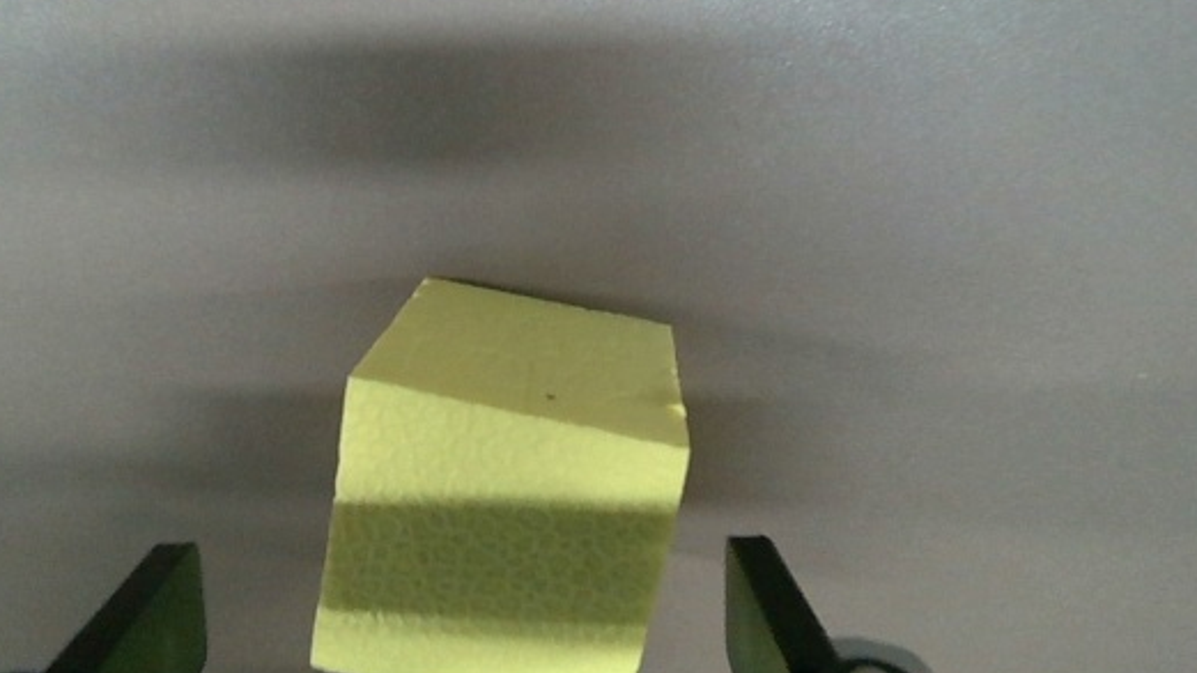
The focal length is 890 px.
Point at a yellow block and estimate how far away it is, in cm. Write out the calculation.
Position in the image: (515, 428)
Endpoints: (341, 468), (669, 538)
Size in the image = √((669 - 341)² + (538 - 468)²) = 335 px
True size ≈ 5.9 cm
Depth = focal length · true size / size in the image = 890 · 5.9 / 335 = 15.7 cm
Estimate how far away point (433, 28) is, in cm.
19.9
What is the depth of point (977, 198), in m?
0.194
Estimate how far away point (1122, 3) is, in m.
0.182
